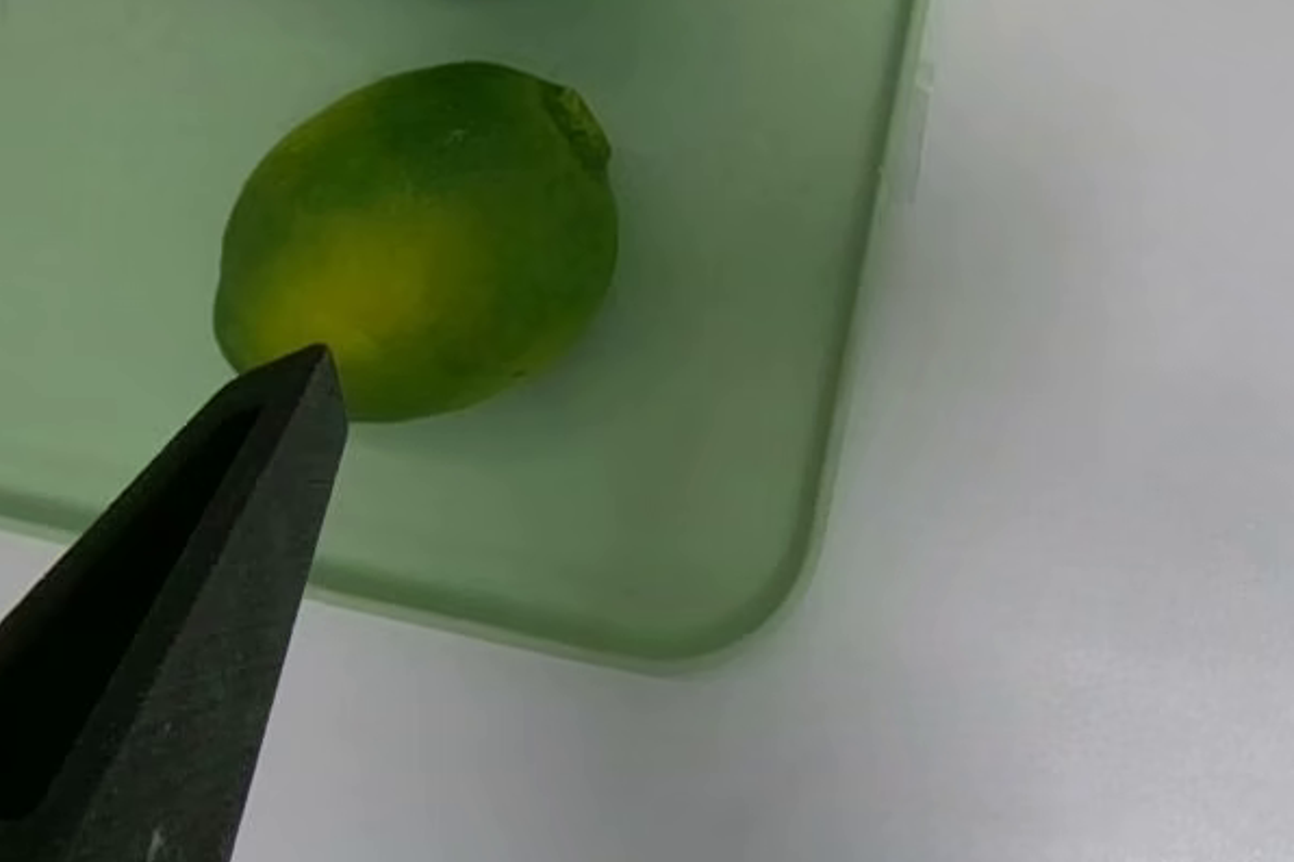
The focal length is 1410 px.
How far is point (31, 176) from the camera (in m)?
0.335
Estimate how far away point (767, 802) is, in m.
0.307
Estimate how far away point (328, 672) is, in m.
0.322
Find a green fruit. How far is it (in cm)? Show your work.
Position in the image: (420, 239)
Endpoints: (224, 242), (615, 242)
Span in the image = 615 - 224 = 391 px
Real span ~ 7.5 cm
Depth = focal length * real span / span in the image = 1410 * 7.5 / 391 = 27.0 cm
